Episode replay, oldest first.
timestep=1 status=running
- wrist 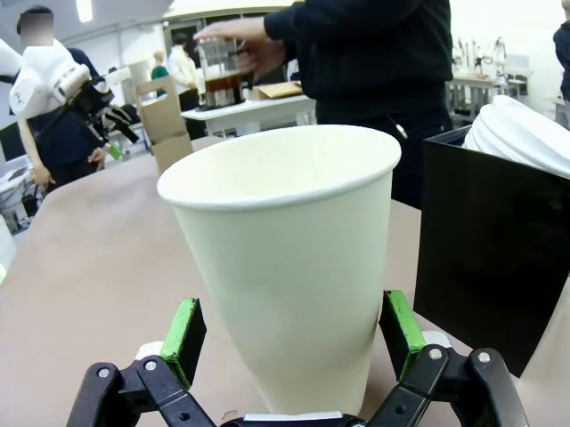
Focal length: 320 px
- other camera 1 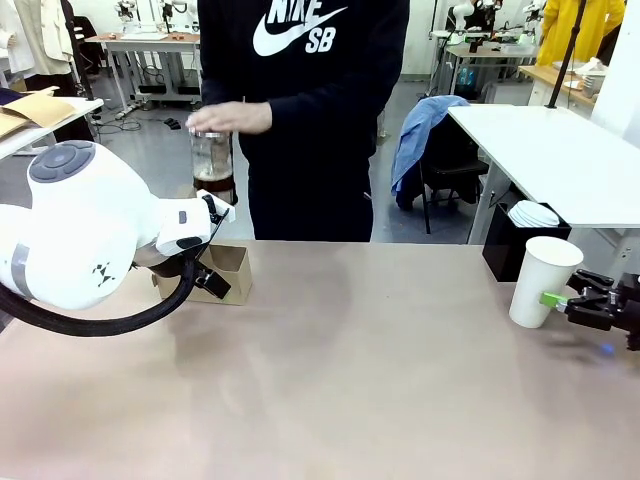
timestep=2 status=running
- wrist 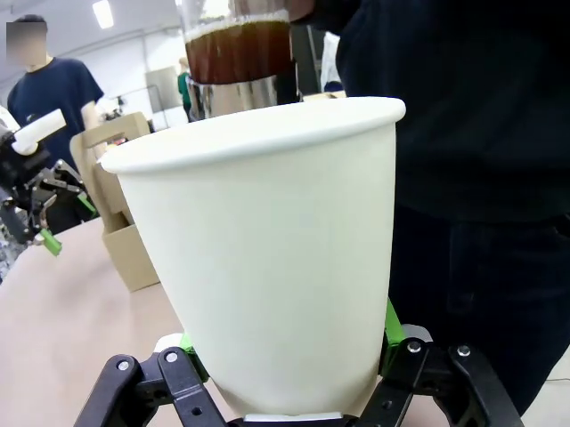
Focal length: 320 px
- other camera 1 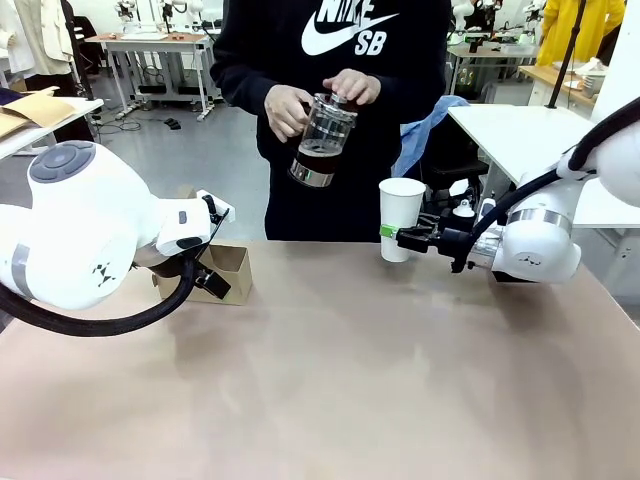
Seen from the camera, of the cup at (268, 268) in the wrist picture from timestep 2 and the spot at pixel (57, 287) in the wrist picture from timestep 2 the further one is the spot at pixel (57, 287) in the wrist picture from timestep 2.
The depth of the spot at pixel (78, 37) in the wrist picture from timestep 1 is 420.1 centimetres.
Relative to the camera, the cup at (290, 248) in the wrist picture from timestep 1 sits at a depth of 8.3 centimetres.
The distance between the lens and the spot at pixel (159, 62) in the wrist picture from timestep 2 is 491.5 centimetres.
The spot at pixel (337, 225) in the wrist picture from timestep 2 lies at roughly 6.4 centimetres from the camera.
